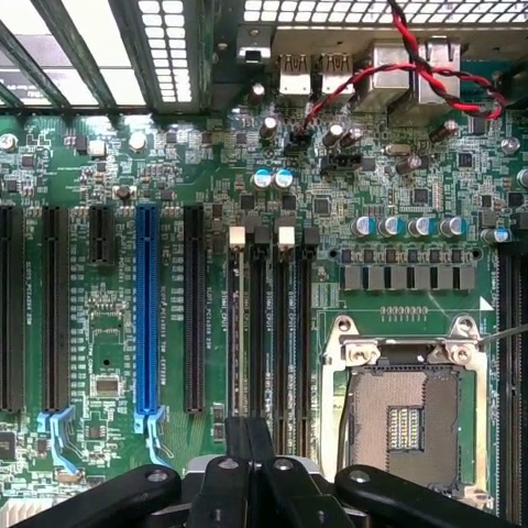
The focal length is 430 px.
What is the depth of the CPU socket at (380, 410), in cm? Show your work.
True size: about 7.7 cm
Edges: (321, 410), (486, 410)
Apparent size = 486 - 321 = 165 px
Depth = focal length * true size / apparent size = 430 * 7.7 / 165 = 20.1 cm
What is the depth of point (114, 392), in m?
0.20
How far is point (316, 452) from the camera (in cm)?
19.5
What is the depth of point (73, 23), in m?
0.13
